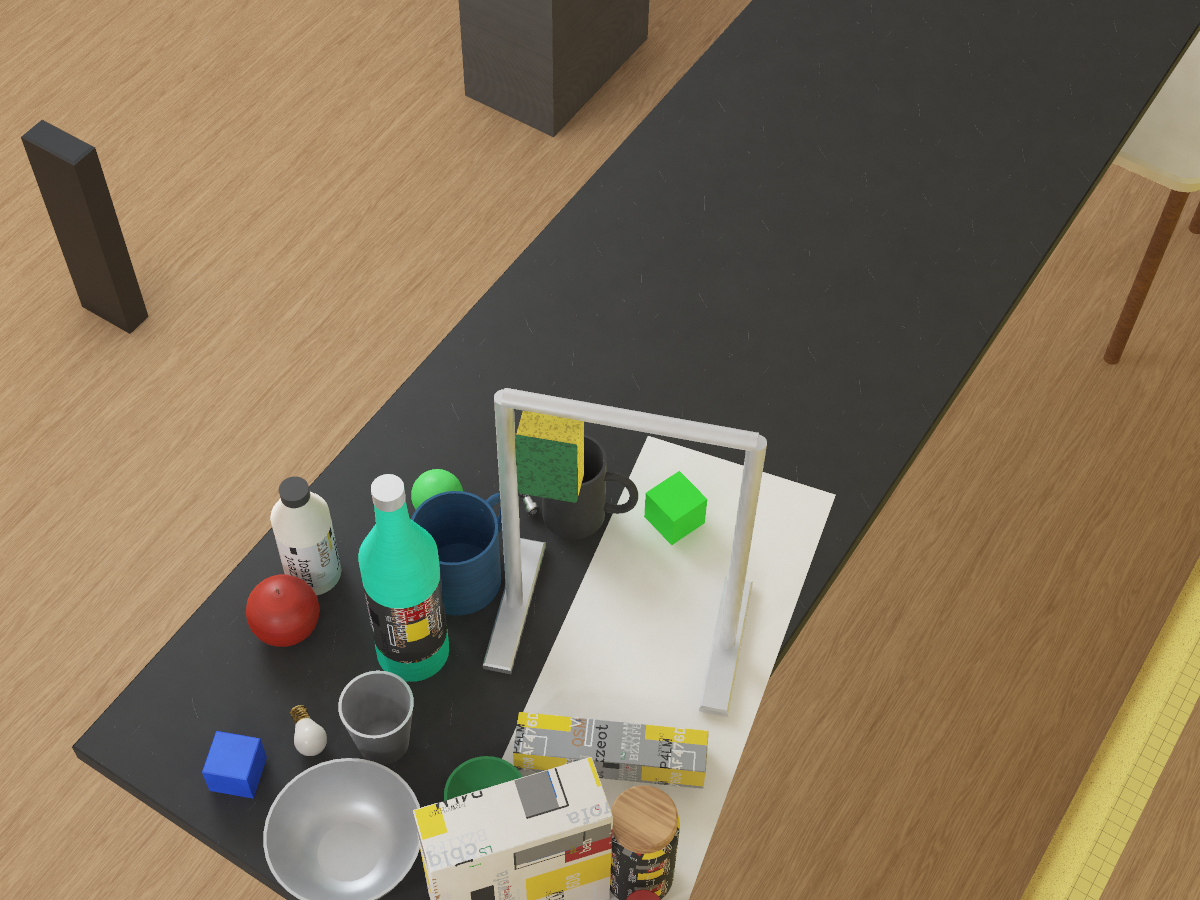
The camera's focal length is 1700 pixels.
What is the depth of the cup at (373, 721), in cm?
164.3
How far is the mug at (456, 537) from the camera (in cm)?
181.0
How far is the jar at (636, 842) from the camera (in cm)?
154.3
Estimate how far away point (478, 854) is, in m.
1.45
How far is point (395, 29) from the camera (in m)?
3.49
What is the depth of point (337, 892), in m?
1.62
